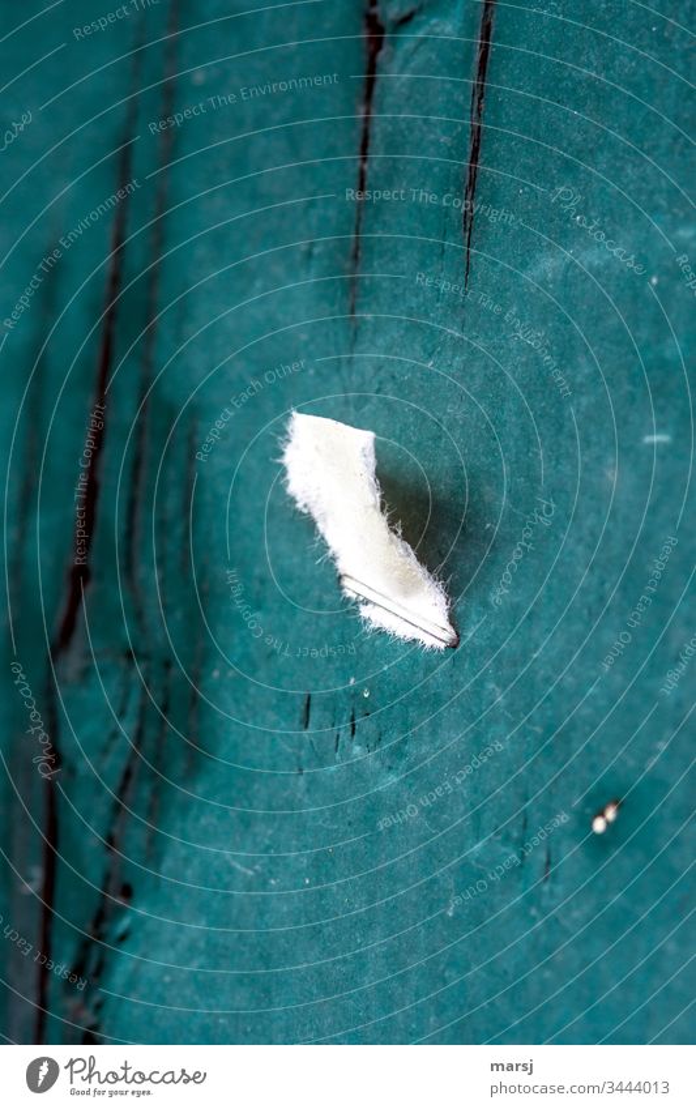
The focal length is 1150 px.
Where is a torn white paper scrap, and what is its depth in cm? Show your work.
Location: (363, 530)
Endpoints: (295, 413), (428, 645)
Apparent size = √((428 - 295)² + (645 - 413)²) = 267 px
Actual size ≈ 2.1 cm
Depth = focal length · actual size / apparent size = 1150 · 2.1 / 267 = 9.0 cm
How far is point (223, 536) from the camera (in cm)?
9.0
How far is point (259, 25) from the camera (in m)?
0.088
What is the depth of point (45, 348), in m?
0.089
